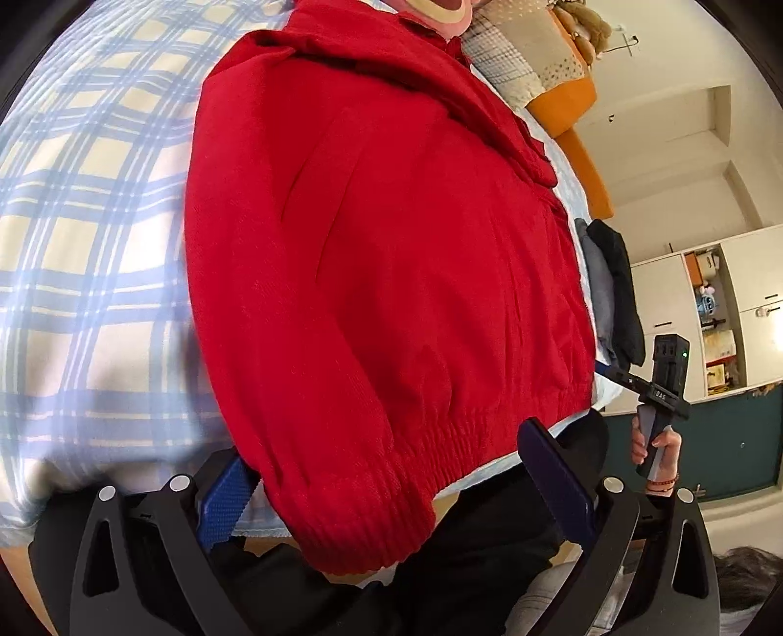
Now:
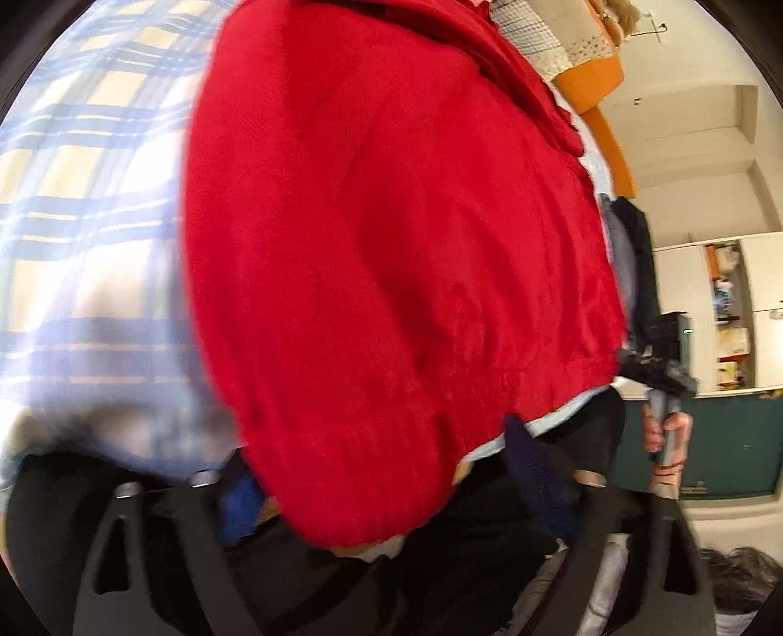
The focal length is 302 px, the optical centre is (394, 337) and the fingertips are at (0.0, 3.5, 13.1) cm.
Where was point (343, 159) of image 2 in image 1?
[317, 239]
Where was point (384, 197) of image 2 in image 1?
[356, 271]
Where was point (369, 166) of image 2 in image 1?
[341, 241]
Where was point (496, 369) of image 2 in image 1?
[464, 416]
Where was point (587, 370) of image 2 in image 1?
[562, 401]
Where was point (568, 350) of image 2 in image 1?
[540, 386]
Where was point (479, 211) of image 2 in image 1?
[446, 268]
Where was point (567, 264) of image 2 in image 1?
[536, 305]
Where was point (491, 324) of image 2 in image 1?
[457, 377]
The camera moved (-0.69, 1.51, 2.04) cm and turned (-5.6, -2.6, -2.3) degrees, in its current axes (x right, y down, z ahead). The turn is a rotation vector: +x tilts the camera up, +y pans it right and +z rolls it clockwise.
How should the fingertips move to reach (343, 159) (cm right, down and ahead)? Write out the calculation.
Same point in image 1: (317, 239)
Lens distortion: too large to triangulate
Depth ≈ 11.4 cm
Right of the camera ≈ -2.3 cm
Down from the camera ≈ -7.8 cm
From the fingertips = (right, down, depth) - fingertips = (-2.3, -7.8, 11.4) - (0.0, 3.5, 13.1) = (-2.3, -11.3, -1.7) cm
Between the fingers? no
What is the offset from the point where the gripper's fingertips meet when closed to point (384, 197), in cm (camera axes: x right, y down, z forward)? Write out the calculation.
Same point in image 1: (356, 271)
Lens distortion: too large to triangulate
Depth ≈ 12.2 cm
Right of the camera ≈ -0.4 cm
Down from the camera ≈ -6.1 cm
From the fingertips = (right, down, depth) - fingertips = (-0.4, -6.1, 12.2) - (0.0, 3.5, 13.1) = (-0.4, -9.6, -0.9) cm
Between the fingers? no
